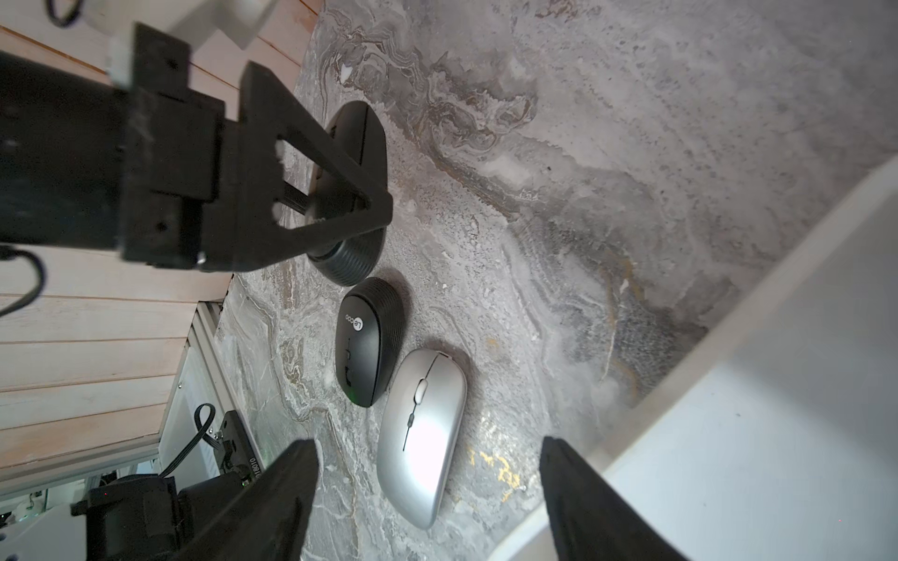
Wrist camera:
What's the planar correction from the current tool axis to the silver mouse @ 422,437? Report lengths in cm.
0.6 to the left and 8.5 down
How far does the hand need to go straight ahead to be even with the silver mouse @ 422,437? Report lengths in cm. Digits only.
7.2
